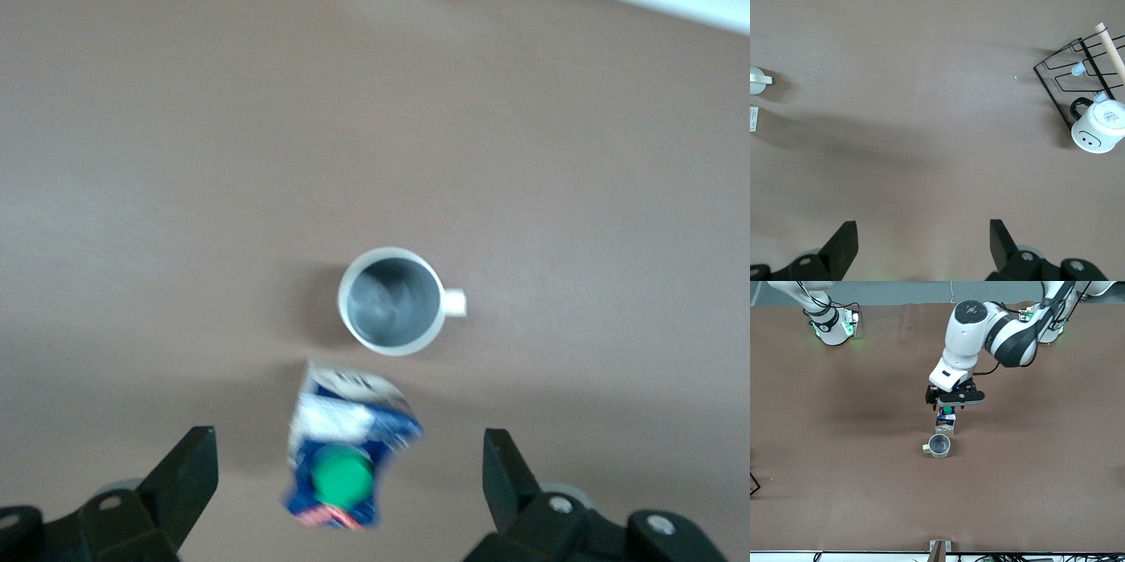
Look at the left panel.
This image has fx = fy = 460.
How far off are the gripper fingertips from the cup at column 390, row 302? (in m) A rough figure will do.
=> about 0.29 meters
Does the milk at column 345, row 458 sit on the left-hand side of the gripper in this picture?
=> yes
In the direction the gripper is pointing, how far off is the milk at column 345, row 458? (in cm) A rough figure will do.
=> about 13 centimeters
